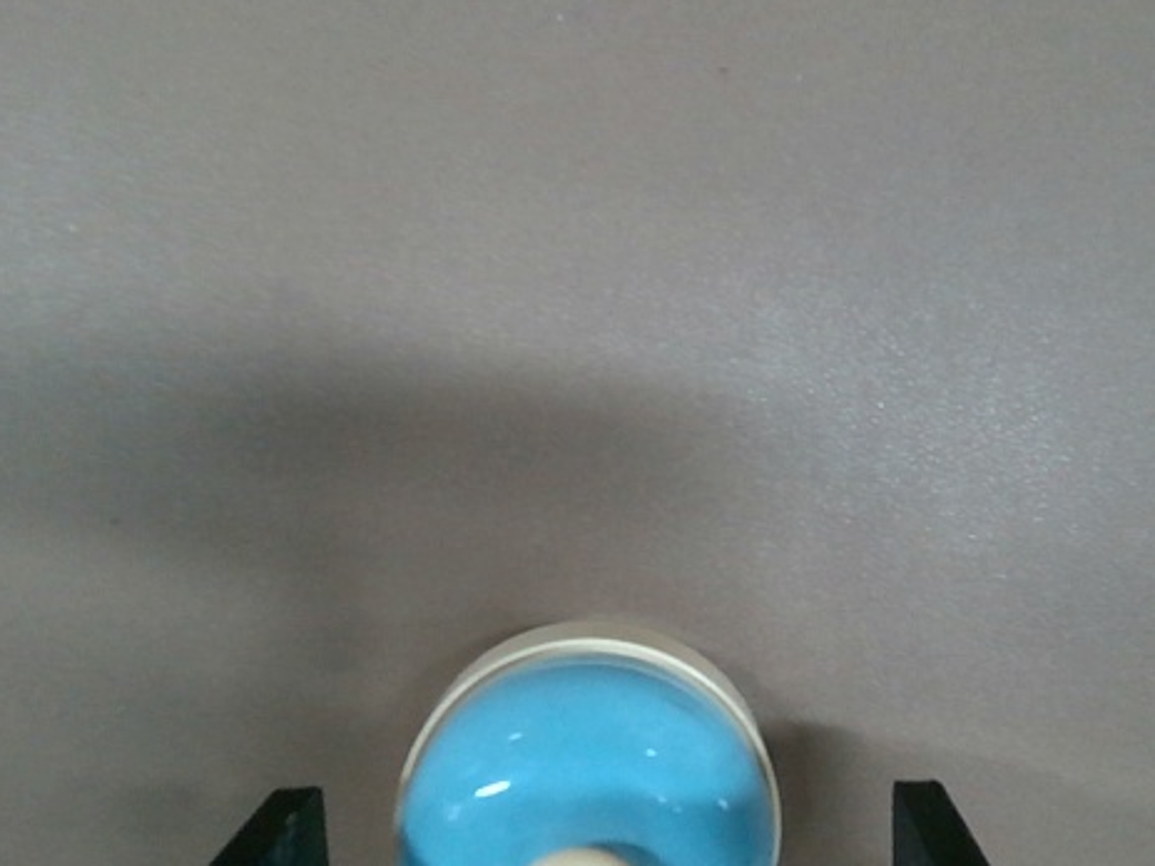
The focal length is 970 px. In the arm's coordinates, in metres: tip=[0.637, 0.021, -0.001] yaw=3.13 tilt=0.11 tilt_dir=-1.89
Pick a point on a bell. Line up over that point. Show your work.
Bell: at (596, 787)
Going straight down, the gripper lands at: (609, 802)
Offset right in the image ≈ -0.001 m
Offset up in the image ≈ 0.013 m
Image right, in the arm's axes = (cos(yaw), sin(yaw)) = (cos(3.13), sin(3.13)) = (-1.000, 0.012)
Image up, in the arm's axes = (-sin(yaw), cos(yaw)) = (-0.012, -1.000)
Move = offset right * image right + offset up * image up = -0.001 * (-1.000, 0.012) + 0.013 * (-0.012, -1.000) = (0.001, -0.013) m
Goal = tip + move = (0.637, 0.021) + (0.001, -0.013) = (0.638, 0.008) m
Length of the move = sqrt(0.001^2 + (-0.013)^2) = 0.013 m
Lined up already (within 0.02 m)? 0.013 < 0.02, so yes
